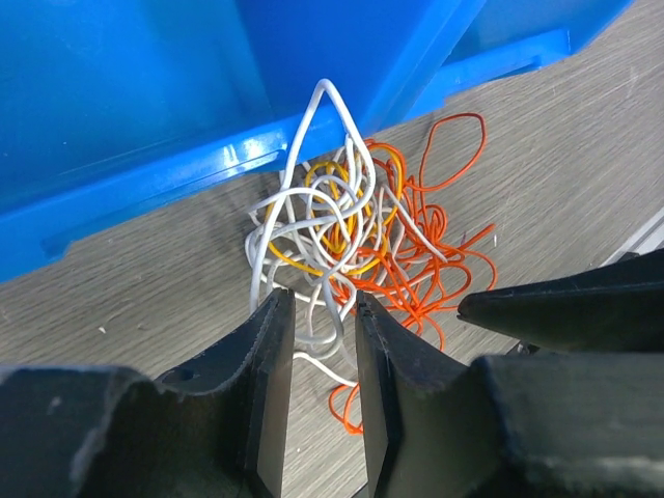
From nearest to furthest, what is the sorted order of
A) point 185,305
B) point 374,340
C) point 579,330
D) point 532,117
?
point 374,340 → point 579,330 → point 185,305 → point 532,117

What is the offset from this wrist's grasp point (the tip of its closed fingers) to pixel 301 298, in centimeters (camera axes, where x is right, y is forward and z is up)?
(-1.3, 6.1, -0.6)

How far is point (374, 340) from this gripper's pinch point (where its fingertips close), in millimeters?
57

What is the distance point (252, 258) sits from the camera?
7.41 inches

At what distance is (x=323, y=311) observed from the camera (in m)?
0.221

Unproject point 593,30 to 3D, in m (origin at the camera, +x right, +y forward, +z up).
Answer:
(0.131, 0.202, 0.111)

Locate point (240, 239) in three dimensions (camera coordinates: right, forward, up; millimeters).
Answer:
(-43, 189, 6)

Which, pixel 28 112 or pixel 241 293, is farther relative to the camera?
pixel 241 293

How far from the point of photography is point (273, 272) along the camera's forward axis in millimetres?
193

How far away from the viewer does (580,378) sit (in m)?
0.034

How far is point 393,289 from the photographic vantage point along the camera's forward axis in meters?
0.228

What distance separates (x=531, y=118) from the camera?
0.972ft

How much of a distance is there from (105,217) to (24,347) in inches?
3.13

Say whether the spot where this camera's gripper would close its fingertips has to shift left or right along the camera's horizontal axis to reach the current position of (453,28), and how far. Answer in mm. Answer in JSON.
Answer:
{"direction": "right", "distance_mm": 38}

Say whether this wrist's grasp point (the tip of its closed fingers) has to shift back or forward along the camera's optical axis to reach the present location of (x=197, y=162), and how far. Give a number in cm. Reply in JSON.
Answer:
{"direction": "back", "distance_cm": 2.8}

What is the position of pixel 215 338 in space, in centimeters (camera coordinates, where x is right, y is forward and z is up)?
(-5.5, 18.9, -4.1)

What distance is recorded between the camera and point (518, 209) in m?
0.302

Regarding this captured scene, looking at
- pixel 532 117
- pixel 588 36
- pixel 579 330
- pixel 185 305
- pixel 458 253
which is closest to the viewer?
pixel 579 330

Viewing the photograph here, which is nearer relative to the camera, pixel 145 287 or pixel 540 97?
pixel 145 287

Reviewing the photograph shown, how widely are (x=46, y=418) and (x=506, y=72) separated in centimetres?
21.6

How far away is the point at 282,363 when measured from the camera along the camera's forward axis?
0.351 feet

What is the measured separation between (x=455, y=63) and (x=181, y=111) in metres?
0.117

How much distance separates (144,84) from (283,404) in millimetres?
130

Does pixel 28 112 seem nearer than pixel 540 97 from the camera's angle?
Yes

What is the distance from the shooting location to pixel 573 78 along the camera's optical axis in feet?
1.047

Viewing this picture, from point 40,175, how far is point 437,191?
202 millimetres

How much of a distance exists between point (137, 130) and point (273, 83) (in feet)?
0.193
